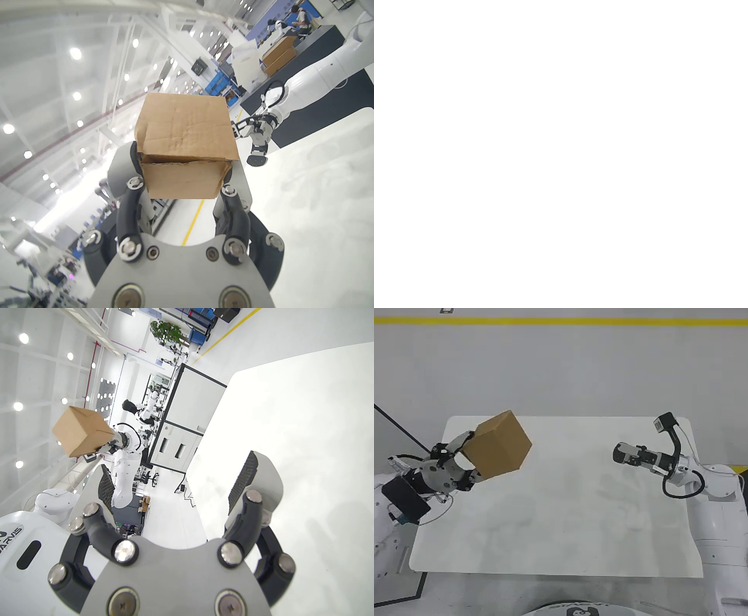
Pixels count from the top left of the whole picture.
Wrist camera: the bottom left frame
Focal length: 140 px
> Would you mind estimating how wide the carton seen at (82, 430) is?
(a) 10.7 centimetres
(b) 5.3 centimetres
(a) 10.7 centimetres
